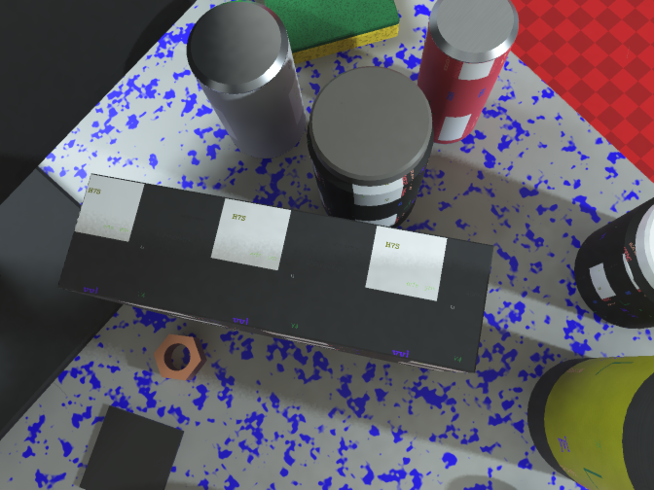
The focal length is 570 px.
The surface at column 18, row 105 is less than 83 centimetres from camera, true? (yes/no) Yes.
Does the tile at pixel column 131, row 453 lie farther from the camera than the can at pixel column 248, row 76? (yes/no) Yes.
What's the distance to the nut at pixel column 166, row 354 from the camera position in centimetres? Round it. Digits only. 43
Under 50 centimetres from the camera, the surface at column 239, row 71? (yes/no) Yes.
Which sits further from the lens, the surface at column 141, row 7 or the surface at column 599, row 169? surface at column 599, row 169
